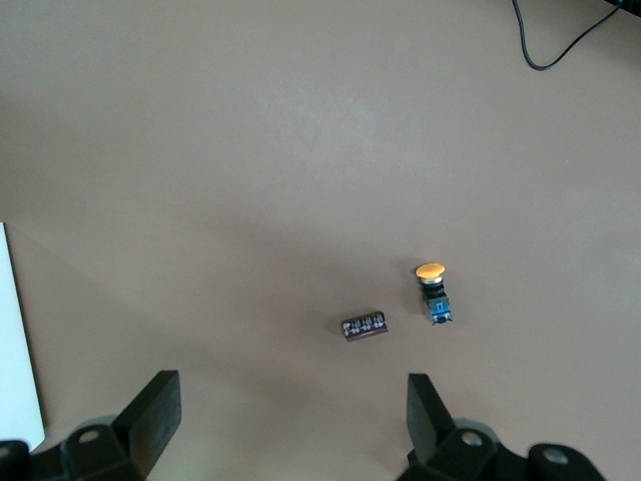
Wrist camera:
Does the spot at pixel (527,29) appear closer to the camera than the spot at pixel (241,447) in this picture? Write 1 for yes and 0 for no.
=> 1
